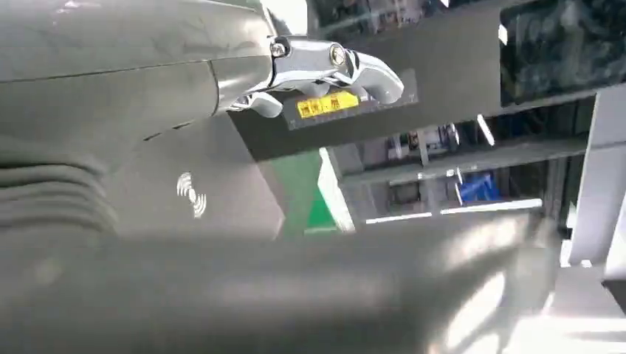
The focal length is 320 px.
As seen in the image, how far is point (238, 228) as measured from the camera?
48.1 cm

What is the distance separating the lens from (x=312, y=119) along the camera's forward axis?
1.606 feet

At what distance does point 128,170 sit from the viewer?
1.038ft
